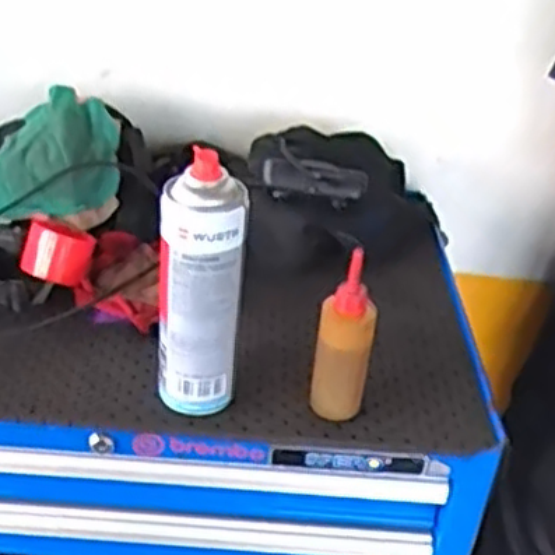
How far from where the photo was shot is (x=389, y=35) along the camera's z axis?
43.71 inches

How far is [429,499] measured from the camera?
79.7 centimetres

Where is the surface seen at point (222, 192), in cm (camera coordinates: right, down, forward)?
(-4.1, -6.3, 66.8)

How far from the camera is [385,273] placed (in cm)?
97.5

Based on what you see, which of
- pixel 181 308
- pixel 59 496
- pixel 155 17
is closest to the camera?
pixel 181 308

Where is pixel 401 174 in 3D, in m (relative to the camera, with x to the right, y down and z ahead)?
(0.149, -0.124, 1.105)

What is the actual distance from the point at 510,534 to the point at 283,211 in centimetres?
55.0

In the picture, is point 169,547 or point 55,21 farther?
point 55,21

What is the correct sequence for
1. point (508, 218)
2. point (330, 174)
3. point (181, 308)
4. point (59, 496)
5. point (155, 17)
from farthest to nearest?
point (508, 218) → point (155, 17) → point (330, 174) → point (59, 496) → point (181, 308)

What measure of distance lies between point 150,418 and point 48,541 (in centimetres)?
19.3

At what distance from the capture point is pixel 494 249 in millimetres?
1240

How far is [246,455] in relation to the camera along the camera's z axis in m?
0.755

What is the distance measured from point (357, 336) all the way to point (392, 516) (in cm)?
19.5

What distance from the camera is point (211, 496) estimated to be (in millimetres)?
796

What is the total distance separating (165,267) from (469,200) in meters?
0.631

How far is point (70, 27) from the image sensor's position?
1.009 m

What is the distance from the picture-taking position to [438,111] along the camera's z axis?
1.146 metres

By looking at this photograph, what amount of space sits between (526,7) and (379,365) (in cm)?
50.1

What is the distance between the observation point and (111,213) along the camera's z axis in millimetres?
949

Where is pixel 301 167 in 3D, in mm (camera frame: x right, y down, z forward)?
(23, -112, 930)

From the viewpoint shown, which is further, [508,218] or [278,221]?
[508,218]

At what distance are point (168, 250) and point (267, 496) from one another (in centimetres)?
26.2

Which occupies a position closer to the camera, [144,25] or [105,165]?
[105,165]
